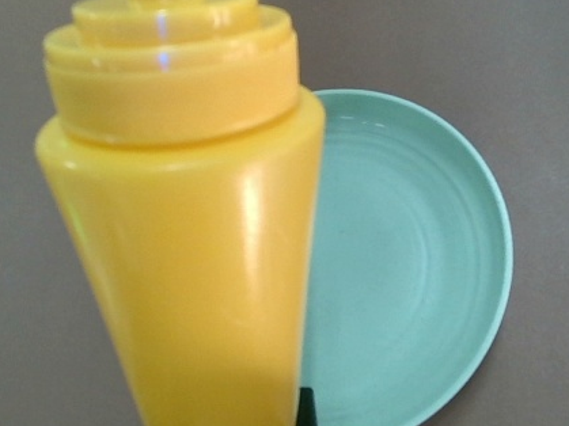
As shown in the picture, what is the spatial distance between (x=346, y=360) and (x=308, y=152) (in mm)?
204

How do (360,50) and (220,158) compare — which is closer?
(220,158)

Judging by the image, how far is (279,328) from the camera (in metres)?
0.08

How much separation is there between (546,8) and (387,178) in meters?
0.14

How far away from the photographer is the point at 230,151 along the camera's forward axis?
6.5 centimetres

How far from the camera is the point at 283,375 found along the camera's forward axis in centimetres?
9.0

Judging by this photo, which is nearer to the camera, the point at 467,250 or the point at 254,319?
the point at 254,319

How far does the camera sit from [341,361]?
10.24 inches

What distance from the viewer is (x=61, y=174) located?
6.5cm

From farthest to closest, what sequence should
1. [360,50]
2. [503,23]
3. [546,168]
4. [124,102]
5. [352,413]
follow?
[360,50], [503,23], [546,168], [352,413], [124,102]

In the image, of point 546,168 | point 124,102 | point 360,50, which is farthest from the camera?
point 360,50

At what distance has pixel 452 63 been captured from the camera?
0.32 meters

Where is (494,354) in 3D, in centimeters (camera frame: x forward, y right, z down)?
(24.4, 9.9, 6.7)

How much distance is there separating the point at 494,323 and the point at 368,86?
0.561 ft

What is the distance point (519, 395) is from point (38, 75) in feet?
1.43

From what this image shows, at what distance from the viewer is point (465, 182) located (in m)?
0.27

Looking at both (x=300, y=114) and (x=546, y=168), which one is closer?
(x=300, y=114)

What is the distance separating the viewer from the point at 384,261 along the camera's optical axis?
0.902ft

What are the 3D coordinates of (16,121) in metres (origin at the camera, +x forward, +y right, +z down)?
(0.437, -0.223, -0.076)

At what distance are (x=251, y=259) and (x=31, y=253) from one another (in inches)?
13.66

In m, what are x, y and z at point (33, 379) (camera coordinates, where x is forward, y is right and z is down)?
(0.325, -0.158, 0.105)

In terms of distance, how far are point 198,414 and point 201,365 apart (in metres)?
0.01

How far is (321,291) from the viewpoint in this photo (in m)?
0.28
